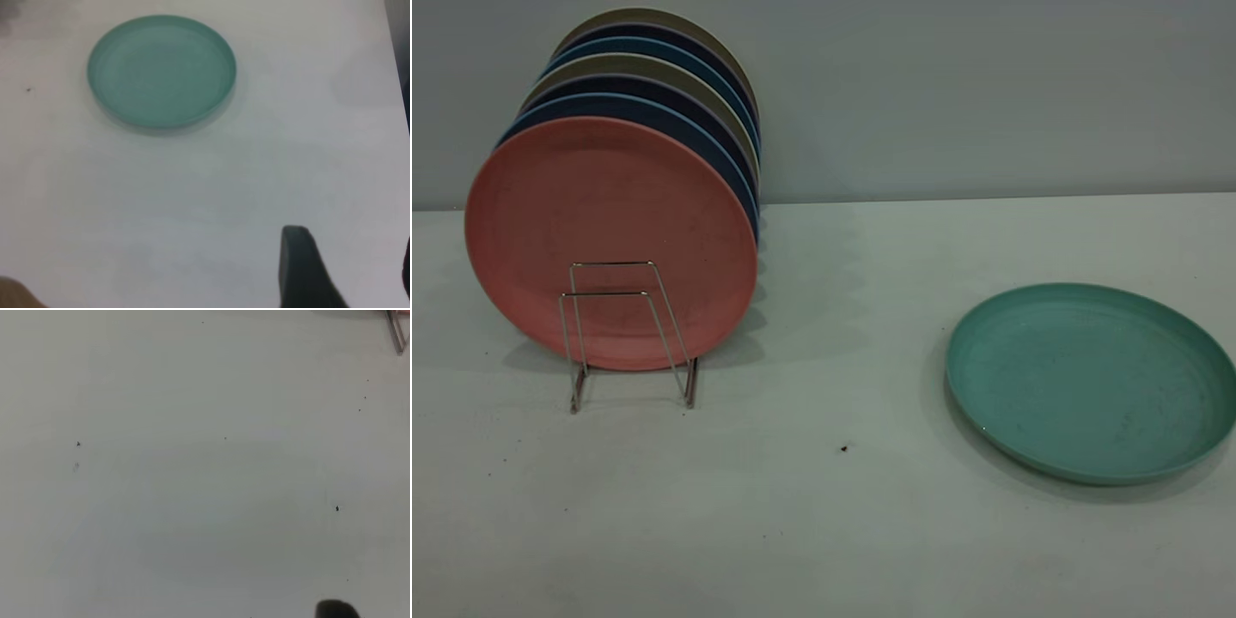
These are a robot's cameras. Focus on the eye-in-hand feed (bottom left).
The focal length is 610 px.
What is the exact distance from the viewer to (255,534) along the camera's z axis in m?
0.46

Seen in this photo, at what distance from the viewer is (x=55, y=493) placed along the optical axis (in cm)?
48.4

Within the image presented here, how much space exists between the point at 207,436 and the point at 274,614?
0.16 metres

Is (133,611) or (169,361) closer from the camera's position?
(133,611)

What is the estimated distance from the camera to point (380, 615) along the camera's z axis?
41.9 cm

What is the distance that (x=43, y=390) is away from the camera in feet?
1.75

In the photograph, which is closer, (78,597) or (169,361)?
(78,597)

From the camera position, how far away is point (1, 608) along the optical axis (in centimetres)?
43.9

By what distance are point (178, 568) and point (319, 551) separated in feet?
0.34

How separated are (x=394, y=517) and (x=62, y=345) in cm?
32.1

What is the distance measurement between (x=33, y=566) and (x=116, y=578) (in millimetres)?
63

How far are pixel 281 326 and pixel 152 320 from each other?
0.12 metres

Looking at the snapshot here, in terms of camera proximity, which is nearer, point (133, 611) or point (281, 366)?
point (133, 611)

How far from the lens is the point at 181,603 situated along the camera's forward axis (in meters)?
0.43

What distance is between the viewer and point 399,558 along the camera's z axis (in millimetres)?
440

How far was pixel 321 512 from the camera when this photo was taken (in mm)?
462

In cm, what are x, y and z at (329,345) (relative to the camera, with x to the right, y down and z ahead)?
(10.8, -10.3, 54.1)

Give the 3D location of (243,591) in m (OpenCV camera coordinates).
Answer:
(0.028, 0.091, 0.434)

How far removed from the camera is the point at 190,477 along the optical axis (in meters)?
0.48

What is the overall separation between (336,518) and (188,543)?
0.11 meters

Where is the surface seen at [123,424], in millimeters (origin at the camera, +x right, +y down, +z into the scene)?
(-68, -33, 513)
